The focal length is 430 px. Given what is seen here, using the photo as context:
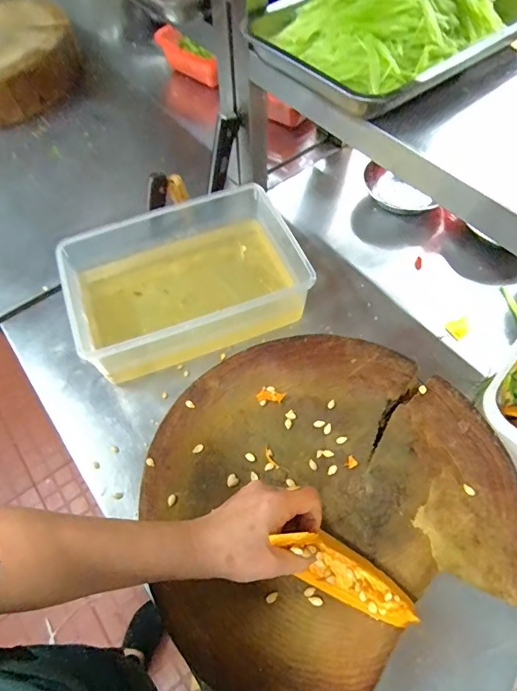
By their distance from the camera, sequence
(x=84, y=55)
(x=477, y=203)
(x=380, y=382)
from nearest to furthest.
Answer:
(x=380, y=382) < (x=477, y=203) < (x=84, y=55)

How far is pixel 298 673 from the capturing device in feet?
1.220

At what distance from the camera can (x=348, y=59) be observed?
1.743ft

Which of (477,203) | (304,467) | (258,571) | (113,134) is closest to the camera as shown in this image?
(258,571)

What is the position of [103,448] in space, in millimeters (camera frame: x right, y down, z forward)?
(-220, 146, 589)

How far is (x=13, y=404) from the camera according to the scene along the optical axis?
1.657 metres

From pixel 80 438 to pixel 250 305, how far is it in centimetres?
31.4

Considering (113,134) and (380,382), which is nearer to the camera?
(380,382)

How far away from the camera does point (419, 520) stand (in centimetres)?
43.8

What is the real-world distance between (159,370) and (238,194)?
0.328 meters

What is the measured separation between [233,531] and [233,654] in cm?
13.5

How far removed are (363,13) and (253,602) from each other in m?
0.675

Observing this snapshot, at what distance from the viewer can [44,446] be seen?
1.558 m

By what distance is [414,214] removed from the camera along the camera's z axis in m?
0.829

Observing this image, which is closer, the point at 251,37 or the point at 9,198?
the point at 251,37

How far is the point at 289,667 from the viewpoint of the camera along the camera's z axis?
1.229 feet

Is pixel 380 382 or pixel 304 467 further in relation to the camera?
pixel 380 382

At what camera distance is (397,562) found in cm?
41.9

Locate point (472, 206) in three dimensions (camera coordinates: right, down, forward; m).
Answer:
(0.435, -0.281, 0.896)

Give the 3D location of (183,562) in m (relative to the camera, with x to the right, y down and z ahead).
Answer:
(-0.061, 0.176, 0.335)

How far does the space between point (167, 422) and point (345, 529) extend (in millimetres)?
230

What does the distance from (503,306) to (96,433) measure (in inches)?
26.54

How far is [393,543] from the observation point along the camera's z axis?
42.9 centimetres
